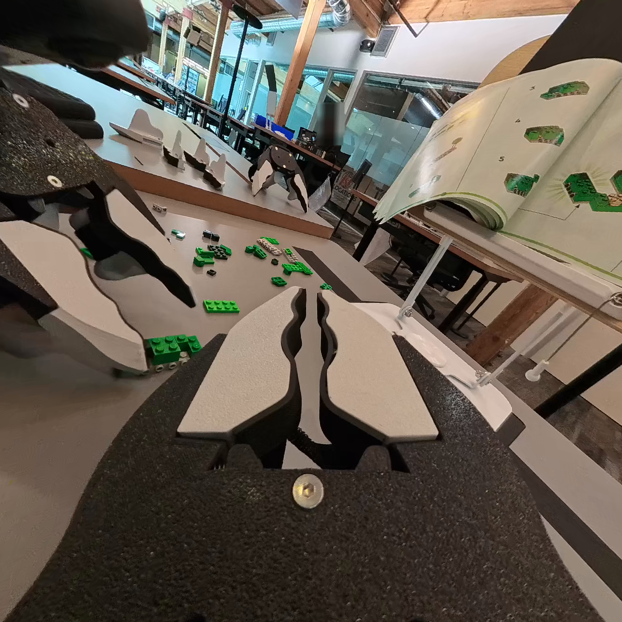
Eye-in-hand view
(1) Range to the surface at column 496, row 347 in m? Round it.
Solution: 2.1 meters
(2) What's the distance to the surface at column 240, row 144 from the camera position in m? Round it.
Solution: 4.4 meters
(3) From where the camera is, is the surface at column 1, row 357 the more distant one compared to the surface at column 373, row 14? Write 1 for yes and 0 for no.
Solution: 0
